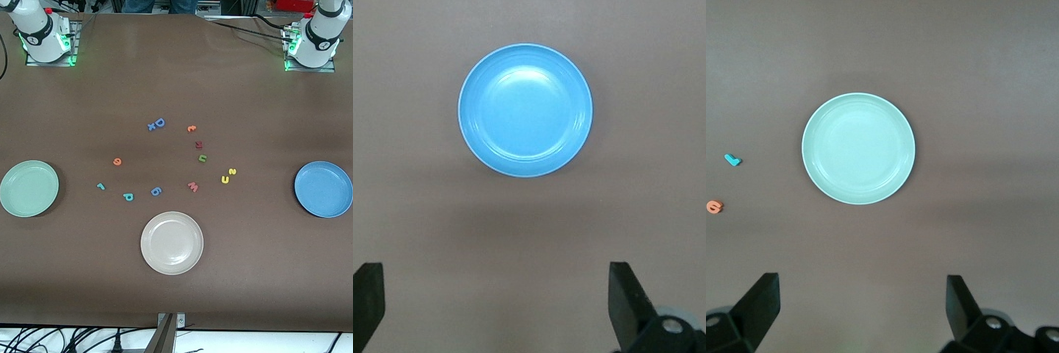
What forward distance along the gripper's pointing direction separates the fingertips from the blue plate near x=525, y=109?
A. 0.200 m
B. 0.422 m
B
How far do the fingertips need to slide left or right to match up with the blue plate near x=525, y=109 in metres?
Right: 0.016 m.
